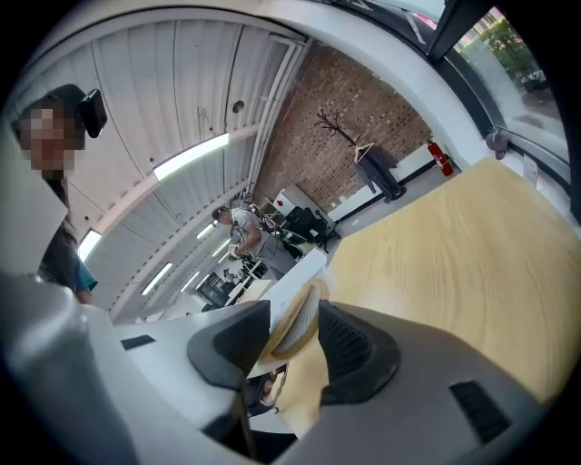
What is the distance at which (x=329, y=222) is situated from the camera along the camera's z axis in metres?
3.390

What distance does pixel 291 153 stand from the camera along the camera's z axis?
279.6 cm

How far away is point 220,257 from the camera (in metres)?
4.958

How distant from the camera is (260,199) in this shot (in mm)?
4708

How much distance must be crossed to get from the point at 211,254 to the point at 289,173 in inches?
159.76

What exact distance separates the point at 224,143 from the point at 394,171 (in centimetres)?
279.0

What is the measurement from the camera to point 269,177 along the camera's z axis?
12.284 ft

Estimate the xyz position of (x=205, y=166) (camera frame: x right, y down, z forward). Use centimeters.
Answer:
(-175.1, -138.3, 239.4)

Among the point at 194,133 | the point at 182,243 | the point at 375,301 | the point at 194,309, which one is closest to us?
the point at 375,301

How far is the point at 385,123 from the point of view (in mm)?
1447

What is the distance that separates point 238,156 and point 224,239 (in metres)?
3.213

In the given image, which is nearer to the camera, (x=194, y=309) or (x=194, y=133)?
(x=194, y=133)

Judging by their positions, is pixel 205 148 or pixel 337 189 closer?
pixel 205 148

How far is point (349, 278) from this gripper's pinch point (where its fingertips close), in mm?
332

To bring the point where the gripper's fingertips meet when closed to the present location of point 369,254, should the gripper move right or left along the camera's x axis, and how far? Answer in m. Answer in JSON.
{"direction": "right", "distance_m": 0.240}

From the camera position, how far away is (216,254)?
4875 mm

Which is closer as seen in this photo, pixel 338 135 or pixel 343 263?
pixel 343 263

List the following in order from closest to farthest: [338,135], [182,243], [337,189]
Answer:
1. [338,135]
2. [337,189]
3. [182,243]

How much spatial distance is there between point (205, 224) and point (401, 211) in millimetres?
4886

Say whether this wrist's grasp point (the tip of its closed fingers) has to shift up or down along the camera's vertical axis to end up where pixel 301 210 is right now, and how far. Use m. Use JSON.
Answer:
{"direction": "up", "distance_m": 0.456}

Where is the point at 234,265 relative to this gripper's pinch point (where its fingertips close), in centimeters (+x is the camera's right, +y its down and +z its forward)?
(-198.2, 106.1, 448.6)

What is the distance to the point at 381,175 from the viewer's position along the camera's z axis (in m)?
1.828

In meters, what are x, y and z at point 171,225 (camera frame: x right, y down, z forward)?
(-2.829, -0.198, 2.643)

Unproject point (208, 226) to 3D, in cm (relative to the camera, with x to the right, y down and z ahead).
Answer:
(-235.7, -21.3, 357.9)

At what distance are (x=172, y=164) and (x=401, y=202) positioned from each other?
3166mm

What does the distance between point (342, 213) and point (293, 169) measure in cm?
158.0

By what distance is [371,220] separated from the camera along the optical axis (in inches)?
82.36
